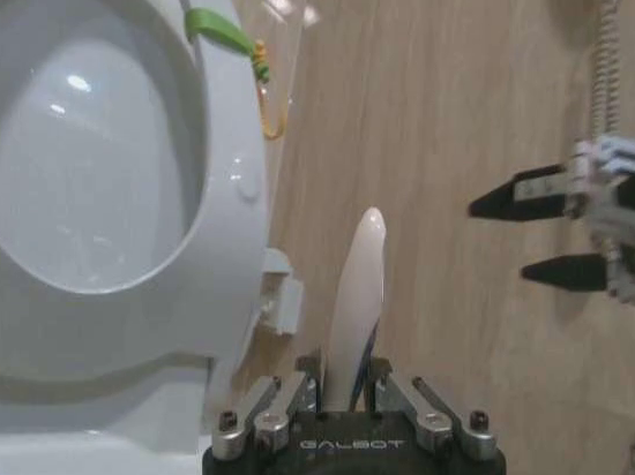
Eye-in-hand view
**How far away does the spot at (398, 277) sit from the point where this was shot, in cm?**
69.2 cm.

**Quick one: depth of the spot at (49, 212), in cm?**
The depth is 38.3 cm.

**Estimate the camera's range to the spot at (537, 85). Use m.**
That's 0.593 m.

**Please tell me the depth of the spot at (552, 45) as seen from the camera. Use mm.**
About 591 mm from the camera.

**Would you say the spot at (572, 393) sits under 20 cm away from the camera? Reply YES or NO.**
NO

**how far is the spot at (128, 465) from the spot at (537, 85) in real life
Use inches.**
Roughly 26.4 in.

